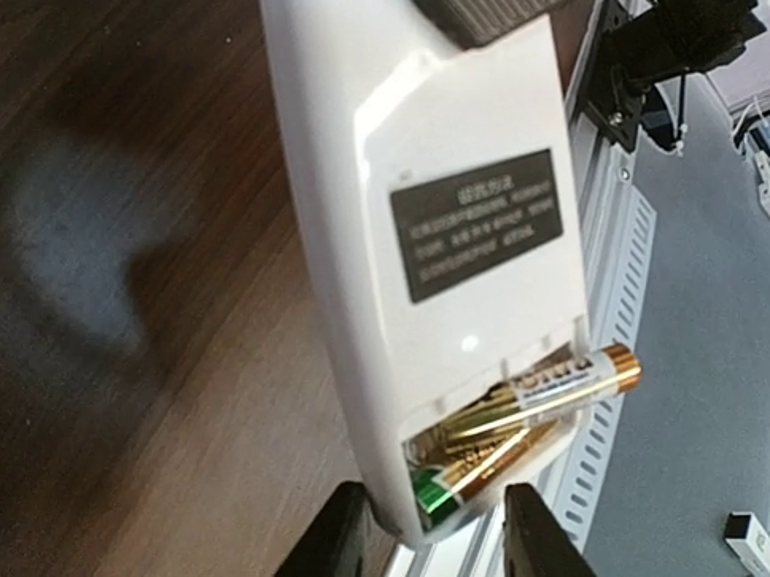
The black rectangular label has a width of 1.6 cm.
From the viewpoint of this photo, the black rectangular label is 8.3 cm away.
